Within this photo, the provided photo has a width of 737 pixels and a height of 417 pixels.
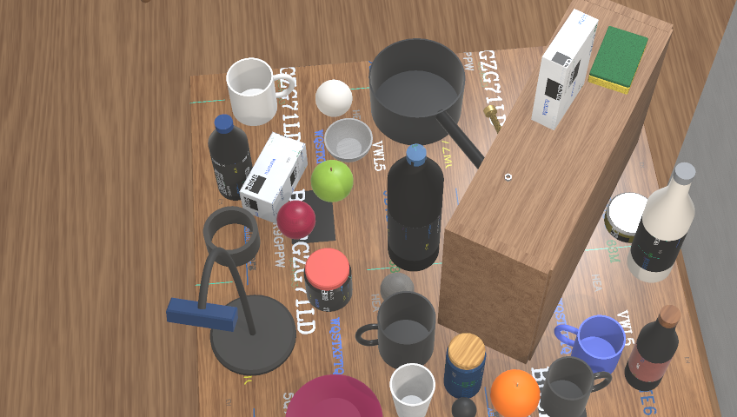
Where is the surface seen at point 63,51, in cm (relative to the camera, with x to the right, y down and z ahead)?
(-75.6, -38.8, 312.6)

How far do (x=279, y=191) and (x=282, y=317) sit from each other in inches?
8.52

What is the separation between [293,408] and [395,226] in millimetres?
332

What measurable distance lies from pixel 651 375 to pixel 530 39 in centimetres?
133.7

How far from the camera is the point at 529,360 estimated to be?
6.738ft

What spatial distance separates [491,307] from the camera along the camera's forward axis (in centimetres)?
194.3

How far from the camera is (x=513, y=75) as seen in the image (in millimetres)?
2334

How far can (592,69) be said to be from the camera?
1.907 metres

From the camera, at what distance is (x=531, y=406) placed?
196.1cm

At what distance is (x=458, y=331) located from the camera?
207.6 centimetres

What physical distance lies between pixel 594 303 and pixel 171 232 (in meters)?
1.130

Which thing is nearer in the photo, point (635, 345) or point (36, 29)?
point (635, 345)

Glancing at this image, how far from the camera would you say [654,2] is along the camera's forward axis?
10.405 ft

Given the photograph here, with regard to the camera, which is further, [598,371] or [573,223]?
[598,371]

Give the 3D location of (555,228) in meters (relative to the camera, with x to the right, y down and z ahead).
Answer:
(0.267, 0.029, 1.802)

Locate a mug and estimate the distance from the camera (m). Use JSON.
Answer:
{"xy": [252, 83], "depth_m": 2.310}

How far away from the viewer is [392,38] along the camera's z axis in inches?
123.19
